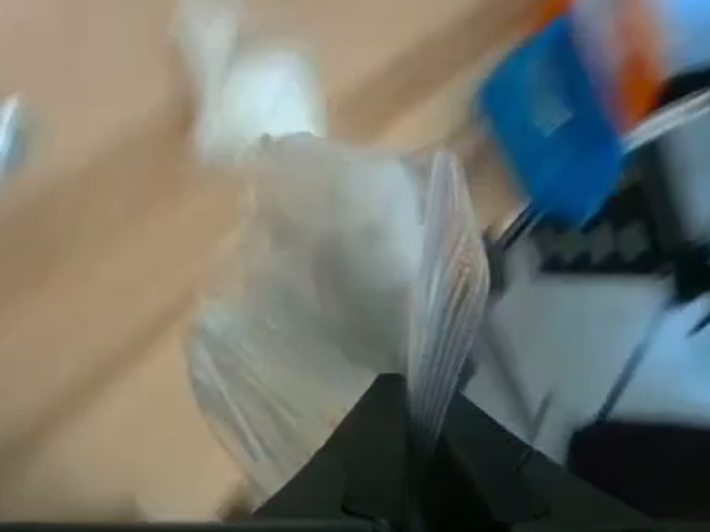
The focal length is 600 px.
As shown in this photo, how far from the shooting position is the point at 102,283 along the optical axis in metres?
0.32

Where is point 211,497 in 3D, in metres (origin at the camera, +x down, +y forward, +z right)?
(0.140, 0.354, -0.086)

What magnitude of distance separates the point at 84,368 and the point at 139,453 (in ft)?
0.19

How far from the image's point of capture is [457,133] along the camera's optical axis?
20.02 inches

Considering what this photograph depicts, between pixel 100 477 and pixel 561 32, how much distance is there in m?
0.49

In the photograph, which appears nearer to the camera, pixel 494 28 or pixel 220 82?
pixel 220 82

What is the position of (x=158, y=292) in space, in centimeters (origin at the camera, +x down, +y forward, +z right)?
(1.5, 33.7, -11.1)

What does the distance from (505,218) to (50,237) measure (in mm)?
386

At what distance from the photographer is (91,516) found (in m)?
0.31

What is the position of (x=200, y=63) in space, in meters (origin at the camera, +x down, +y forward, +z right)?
(-0.117, 0.353, -0.089)

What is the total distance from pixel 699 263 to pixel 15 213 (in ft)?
2.50

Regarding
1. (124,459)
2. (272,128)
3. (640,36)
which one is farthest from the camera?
(640,36)

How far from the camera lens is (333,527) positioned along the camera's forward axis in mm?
34

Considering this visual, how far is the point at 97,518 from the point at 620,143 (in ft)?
1.78

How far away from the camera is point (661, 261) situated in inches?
30.39

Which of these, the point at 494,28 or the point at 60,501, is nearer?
the point at 60,501

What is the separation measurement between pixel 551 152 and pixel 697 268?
0.38 meters

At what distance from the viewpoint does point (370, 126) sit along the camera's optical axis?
0.45 meters

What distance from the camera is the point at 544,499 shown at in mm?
60

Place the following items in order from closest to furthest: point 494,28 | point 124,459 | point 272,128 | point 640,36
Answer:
point 124,459 < point 272,128 < point 494,28 < point 640,36

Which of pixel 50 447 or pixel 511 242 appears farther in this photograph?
pixel 511 242

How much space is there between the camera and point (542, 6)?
1.913 ft

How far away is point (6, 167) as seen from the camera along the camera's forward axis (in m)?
0.29
